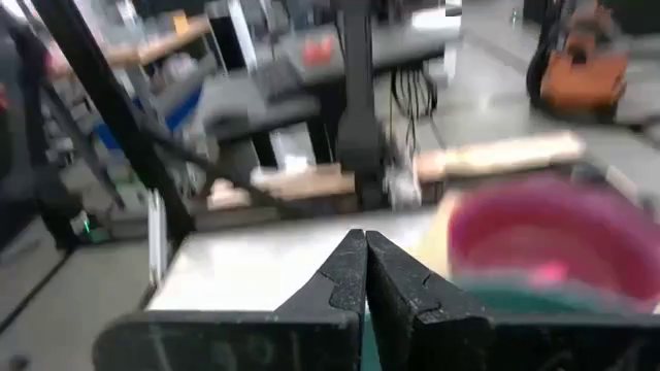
real distance point (615, 127) to point (68, 157)	474 cm
farther-by point (615, 127) vs point (341, 233)	203 cm
larger camera distance point (86, 80) or point (596, 97)	point (596, 97)
